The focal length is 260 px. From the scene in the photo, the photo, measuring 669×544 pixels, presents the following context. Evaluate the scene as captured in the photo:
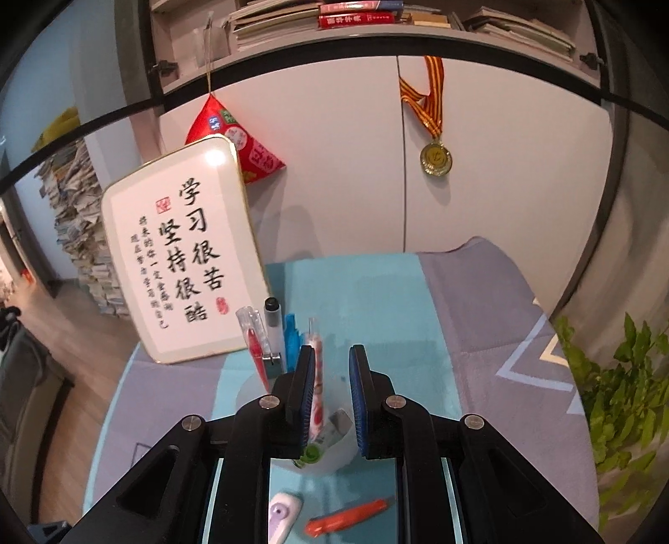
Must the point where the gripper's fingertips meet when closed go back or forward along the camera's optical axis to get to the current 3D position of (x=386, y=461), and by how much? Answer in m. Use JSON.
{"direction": "forward", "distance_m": 0.052}

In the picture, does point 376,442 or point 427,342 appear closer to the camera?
point 376,442

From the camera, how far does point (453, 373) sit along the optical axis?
23.2 centimetres

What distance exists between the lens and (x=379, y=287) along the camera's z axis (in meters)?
0.339

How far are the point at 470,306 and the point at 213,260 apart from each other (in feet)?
1.007

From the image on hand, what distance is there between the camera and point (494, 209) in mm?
452

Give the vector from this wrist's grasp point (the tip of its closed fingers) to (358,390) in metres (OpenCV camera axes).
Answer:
(0.008, 0.000, -0.045)

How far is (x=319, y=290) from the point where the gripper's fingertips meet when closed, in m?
0.223

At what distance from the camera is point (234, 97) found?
367mm

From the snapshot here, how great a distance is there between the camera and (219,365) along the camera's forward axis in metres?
0.275

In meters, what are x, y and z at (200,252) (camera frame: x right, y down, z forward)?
(-0.143, -0.036, 0.250)

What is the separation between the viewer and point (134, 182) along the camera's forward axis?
214 millimetres

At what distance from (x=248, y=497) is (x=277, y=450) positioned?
0.028 metres

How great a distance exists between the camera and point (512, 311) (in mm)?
270

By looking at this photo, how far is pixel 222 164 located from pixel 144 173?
0.328ft

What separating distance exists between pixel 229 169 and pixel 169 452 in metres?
0.254

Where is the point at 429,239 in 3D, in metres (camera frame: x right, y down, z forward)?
(0.214, -0.102, 0.536)

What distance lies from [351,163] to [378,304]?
0.288 meters

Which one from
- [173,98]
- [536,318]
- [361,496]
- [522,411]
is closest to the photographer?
[361,496]

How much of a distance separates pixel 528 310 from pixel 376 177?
35.6cm

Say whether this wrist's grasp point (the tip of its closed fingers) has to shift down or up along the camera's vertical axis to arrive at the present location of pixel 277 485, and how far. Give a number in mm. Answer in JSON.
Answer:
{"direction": "down", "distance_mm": 139}

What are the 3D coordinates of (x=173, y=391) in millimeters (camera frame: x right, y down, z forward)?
(-192, 128, 249)

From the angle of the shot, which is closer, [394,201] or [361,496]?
[361,496]

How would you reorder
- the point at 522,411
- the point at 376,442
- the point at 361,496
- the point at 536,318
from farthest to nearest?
the point at 536,318, the point at 522,411, the point at 361,496, the point at 376,442

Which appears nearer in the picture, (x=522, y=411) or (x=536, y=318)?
(x=522, y=411)

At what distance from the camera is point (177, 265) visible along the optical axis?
0.249 meters

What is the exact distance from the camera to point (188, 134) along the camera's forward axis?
35.9cm
